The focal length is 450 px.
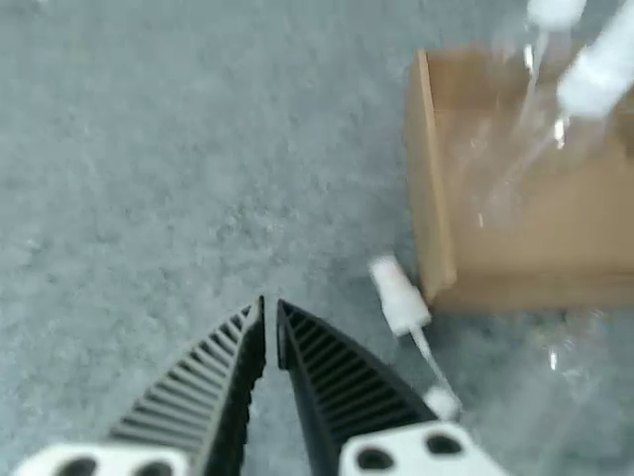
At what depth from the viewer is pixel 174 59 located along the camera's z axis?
288 millimetres

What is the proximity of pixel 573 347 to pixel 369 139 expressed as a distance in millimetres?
156

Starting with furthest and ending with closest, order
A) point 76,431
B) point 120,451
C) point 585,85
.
point 76,431 > point 585,85 > point 120,451

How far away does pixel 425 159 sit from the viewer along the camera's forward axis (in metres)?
0.219

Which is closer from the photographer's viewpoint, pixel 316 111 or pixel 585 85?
pixel 585 85

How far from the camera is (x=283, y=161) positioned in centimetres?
26.2

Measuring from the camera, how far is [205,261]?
0.806 feet

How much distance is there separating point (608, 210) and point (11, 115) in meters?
0.358

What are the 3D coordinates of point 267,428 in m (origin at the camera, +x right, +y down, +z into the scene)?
(-0.024, 0.093, 0.224)

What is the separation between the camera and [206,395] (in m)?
0.090

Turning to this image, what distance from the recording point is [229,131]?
270mm

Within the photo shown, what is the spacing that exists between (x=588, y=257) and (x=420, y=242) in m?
0.093

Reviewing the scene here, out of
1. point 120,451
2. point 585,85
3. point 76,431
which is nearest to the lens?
point 120,451

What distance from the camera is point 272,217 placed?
252mm

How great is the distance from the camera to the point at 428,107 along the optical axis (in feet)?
0.724

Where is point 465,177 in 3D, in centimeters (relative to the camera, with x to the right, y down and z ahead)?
(8.5, -3.7, 25.6)

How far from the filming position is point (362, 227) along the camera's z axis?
0.249 m

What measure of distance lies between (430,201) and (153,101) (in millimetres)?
183

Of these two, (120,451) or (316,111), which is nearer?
(120,451)

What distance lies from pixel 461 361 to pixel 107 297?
0.190 meters

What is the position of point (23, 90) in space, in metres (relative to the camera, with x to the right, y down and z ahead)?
(-0.186, -0.096, 0.284)

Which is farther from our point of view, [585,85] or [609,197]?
[609,197]

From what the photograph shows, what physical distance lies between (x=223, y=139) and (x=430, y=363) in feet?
0.566
